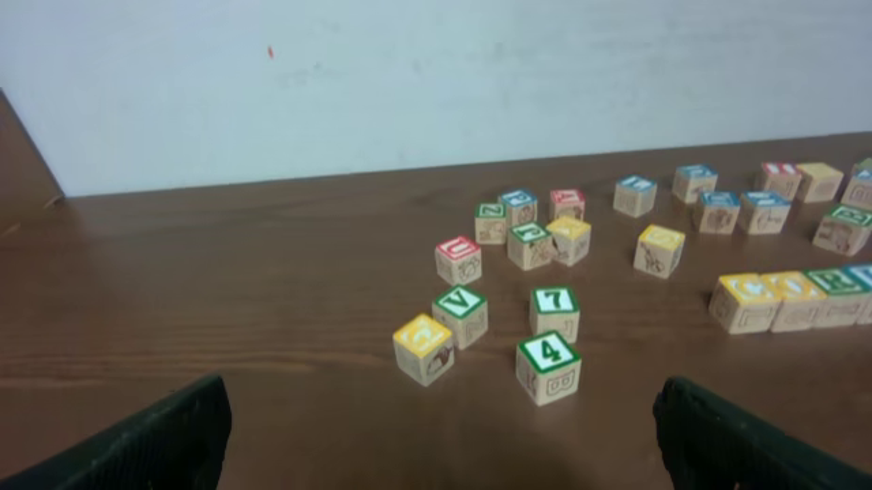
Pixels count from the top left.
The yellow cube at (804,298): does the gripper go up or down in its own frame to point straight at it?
down
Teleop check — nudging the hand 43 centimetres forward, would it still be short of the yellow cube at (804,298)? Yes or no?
no
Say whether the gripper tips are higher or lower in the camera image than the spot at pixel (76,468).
higher
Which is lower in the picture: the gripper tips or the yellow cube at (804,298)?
the gripper tips
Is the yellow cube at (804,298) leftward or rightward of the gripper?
right
